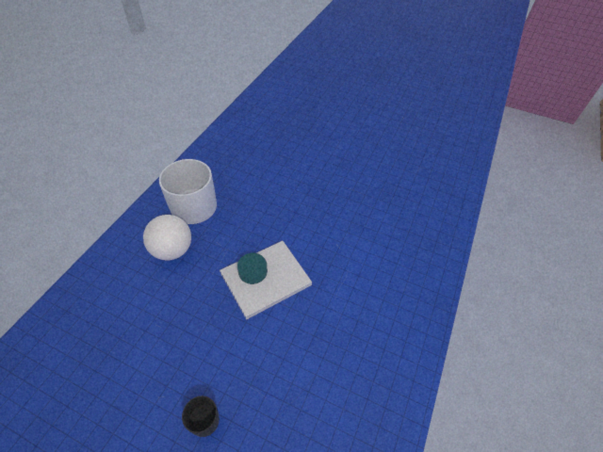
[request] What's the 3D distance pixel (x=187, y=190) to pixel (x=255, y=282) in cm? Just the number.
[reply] 22.3
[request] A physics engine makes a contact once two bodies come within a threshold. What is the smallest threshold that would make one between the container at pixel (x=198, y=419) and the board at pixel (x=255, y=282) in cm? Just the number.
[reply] 11.4
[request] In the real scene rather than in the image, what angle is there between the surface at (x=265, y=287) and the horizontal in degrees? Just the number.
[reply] 0
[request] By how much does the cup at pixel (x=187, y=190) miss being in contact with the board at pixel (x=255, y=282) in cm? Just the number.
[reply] 10.3
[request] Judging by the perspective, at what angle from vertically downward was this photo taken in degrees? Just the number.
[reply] 38
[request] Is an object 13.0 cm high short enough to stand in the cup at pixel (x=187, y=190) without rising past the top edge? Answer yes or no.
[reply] no
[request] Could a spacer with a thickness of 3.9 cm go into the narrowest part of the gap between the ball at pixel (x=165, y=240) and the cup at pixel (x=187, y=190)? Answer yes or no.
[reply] no
